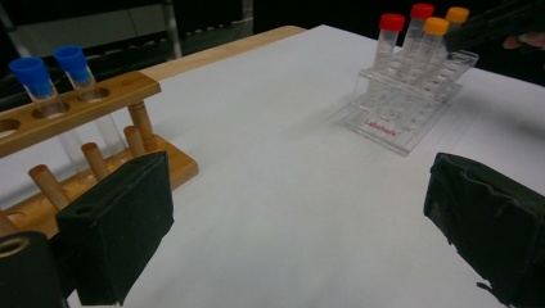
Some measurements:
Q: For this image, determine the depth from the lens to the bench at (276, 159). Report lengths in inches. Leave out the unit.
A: 11.4
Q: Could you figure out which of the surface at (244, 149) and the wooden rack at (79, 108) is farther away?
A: surface at (244, 149)
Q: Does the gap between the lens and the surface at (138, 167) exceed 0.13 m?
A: Nope.
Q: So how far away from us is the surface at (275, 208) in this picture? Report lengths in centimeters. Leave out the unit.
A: 24.3
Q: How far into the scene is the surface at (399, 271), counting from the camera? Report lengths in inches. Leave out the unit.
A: 8.0
